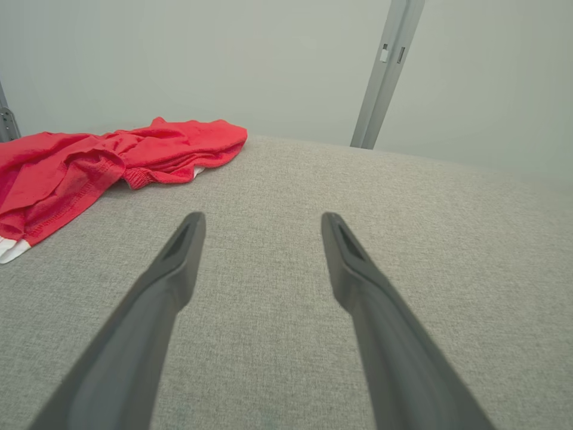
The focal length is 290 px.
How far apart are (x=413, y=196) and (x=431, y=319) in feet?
0.57

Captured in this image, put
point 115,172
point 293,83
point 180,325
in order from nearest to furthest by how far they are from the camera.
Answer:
point 180,325 → point 115,172 → point 293,83

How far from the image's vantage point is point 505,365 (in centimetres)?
21.0

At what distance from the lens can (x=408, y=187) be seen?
37.9cm

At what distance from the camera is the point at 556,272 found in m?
0.29

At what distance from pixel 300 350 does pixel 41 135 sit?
341 millimetres

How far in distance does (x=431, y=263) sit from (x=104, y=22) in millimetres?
829

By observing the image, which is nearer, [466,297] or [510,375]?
[510,375]

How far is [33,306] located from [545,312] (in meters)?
0.39

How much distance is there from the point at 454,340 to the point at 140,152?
1.065 feet

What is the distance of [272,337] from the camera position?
0.20 m

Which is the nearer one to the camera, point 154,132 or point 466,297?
point 466,297

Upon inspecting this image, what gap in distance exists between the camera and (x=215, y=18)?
625mm

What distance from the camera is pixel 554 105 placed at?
75.1cm

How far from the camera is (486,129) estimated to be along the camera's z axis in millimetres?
790

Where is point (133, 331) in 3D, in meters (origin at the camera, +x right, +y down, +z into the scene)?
(-0.034, 0.026, 0.062)

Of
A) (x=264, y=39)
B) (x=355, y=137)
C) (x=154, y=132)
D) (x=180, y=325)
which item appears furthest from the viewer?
(x=355, y=137)

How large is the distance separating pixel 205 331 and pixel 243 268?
0.06 m

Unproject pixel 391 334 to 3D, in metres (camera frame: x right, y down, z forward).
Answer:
(0.023, 0.026, 0.067)

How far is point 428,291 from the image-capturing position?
0.805ft

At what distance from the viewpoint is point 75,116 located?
755 millimetres

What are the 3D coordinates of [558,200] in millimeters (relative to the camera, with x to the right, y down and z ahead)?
(380, -20, 432)

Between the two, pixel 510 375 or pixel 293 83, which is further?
pixel 293 83
